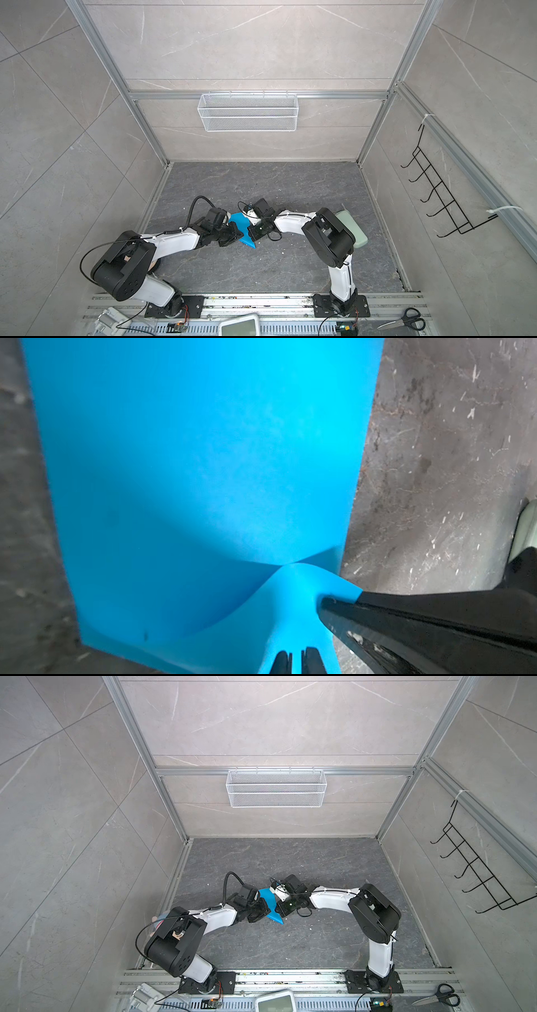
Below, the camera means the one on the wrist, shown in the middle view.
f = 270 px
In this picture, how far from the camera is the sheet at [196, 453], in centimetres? 7.7cm
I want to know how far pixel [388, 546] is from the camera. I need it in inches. 5.9in
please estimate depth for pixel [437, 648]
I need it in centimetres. 8.5cm
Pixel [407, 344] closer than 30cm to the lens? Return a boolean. true
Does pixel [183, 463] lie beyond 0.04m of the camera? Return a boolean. true
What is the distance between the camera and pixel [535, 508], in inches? 13.3in
